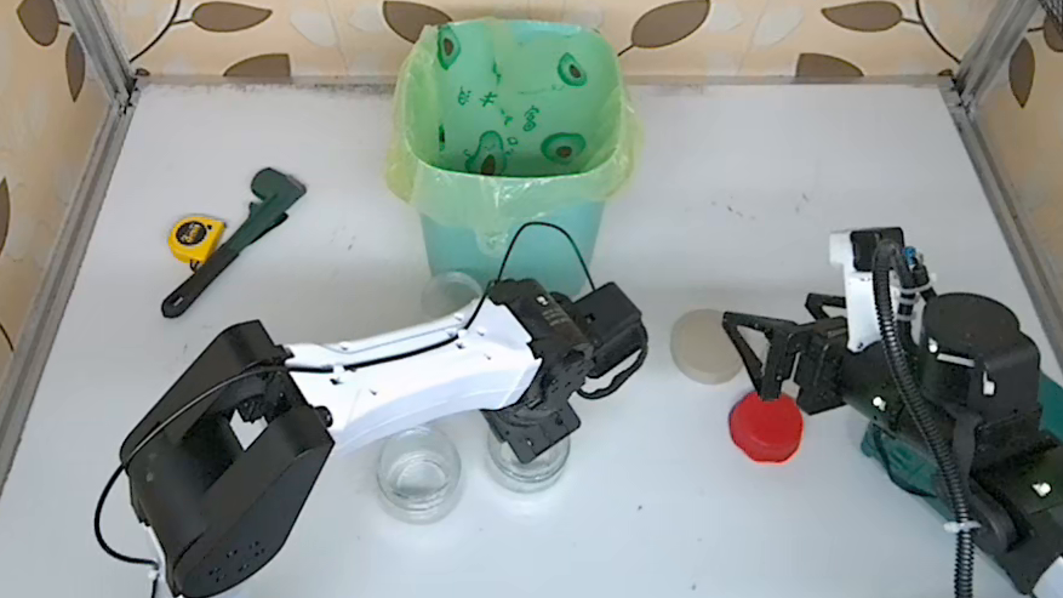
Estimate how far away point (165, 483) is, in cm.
48.7
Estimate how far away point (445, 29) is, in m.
0.927
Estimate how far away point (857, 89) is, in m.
1.227
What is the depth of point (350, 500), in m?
0.865
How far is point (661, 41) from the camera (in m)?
1.210
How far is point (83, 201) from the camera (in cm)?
116.4
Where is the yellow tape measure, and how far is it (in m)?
(192, 238), 1.037 m
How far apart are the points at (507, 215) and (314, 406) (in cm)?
35.0
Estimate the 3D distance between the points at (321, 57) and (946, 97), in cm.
85.7
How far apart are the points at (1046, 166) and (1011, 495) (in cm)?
73.0
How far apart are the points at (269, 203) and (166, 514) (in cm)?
63.2
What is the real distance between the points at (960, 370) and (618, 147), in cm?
34.3
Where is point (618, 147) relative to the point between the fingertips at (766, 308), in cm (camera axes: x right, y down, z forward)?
-12.1, -14.0, 4.7
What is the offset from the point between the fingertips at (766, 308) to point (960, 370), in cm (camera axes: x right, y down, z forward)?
6.1, 0.8, -20.2
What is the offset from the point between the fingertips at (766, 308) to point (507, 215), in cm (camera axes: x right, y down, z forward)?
-22.3, -7.9, 3.4
